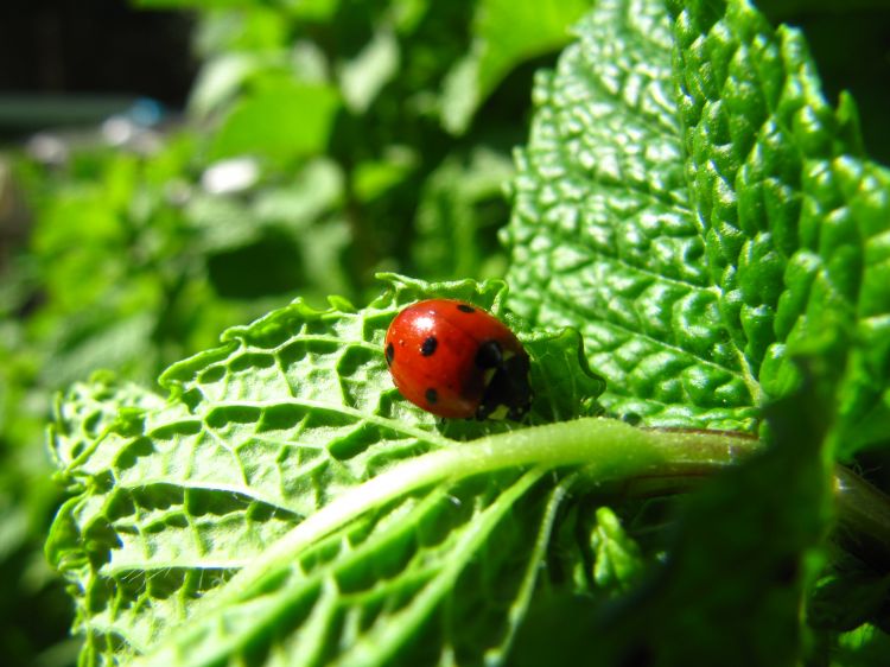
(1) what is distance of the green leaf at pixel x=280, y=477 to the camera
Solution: 5.9 cm.
